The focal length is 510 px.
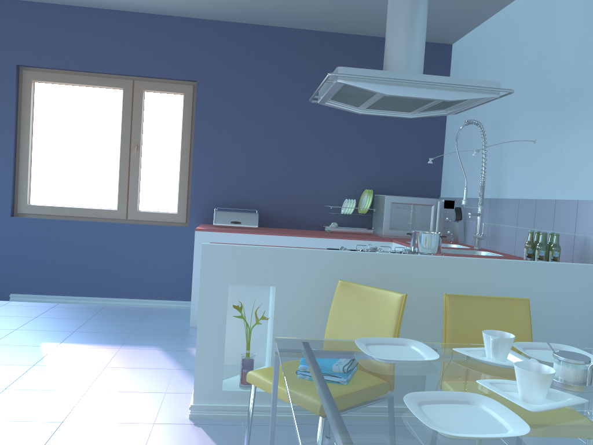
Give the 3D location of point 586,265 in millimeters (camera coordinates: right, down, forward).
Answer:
(1421, 209, 2517)

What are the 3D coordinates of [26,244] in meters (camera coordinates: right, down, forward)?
(-2.28, 0.19, 4.34)

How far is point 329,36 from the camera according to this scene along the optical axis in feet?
14.8

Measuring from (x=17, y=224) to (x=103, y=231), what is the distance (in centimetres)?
70

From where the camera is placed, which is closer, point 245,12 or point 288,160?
point 245,12

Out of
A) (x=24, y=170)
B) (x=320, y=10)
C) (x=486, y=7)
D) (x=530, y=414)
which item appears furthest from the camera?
(x=24, y=170)

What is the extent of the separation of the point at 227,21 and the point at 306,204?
1.71 m

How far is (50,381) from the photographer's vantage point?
2.67 meters

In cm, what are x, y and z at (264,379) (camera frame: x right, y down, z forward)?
(-12, 56, 185)

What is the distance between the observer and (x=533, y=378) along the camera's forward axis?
1177 millimetres

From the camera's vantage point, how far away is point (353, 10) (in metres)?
3.97

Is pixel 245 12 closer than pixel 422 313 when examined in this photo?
No

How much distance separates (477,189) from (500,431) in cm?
318

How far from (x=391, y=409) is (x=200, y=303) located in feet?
4.49

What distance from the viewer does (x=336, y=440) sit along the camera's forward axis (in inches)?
37.8

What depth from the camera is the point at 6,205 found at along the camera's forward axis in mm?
4301

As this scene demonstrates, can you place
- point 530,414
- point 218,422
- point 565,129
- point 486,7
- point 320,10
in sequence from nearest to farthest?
point 530,414
point 218,422
point 565,129
point 486,7
point 320,10

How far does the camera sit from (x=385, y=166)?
15.2 feet

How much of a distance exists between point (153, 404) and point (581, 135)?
262 centimetres

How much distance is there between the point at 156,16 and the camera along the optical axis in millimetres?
4345

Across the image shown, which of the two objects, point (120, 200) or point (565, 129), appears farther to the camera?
point (120, 200)

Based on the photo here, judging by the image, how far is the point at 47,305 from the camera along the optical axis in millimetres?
4300

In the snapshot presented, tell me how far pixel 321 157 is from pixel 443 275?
2.32m
